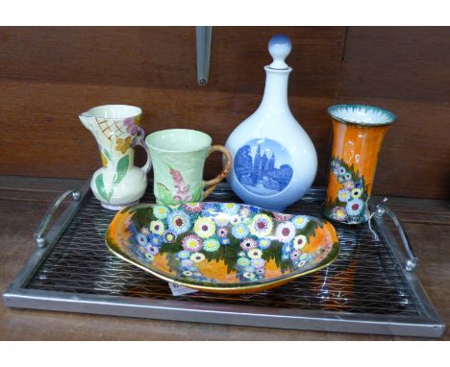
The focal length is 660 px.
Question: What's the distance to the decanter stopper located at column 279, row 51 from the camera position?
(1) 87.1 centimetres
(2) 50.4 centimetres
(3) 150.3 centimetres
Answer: 1

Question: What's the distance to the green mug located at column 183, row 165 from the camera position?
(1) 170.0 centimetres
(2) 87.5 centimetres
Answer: 2

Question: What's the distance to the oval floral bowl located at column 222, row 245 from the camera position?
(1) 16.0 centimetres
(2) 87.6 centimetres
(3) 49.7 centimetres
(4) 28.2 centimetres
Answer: 2

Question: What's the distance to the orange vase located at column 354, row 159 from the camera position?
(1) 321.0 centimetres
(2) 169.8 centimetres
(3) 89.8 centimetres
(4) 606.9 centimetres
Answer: 3

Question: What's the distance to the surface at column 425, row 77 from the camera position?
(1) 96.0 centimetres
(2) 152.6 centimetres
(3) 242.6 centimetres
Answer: 1

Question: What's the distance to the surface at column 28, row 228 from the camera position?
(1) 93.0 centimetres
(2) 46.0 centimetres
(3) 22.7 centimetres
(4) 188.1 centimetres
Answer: 1

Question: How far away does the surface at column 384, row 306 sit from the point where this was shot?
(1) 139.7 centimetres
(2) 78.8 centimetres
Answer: 2

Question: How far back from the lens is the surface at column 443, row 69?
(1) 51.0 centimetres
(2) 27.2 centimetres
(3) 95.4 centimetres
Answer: 3

